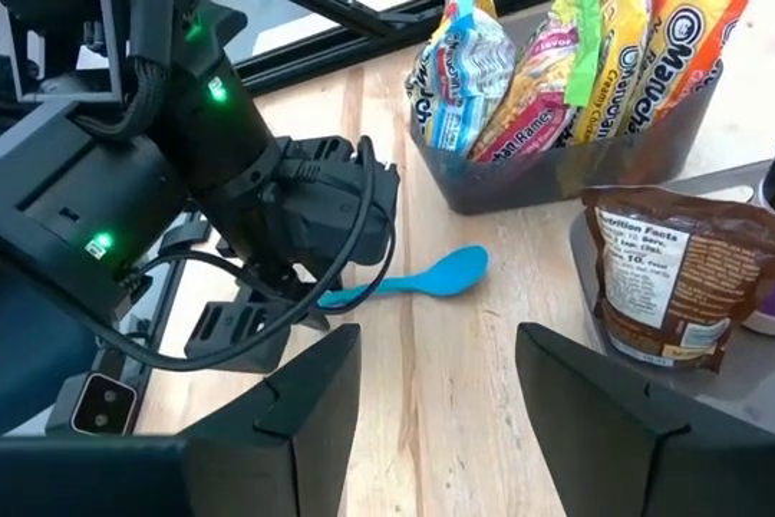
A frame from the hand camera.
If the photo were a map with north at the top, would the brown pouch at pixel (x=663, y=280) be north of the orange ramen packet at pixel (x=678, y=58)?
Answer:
no
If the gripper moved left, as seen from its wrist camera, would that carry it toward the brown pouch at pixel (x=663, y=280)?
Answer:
no
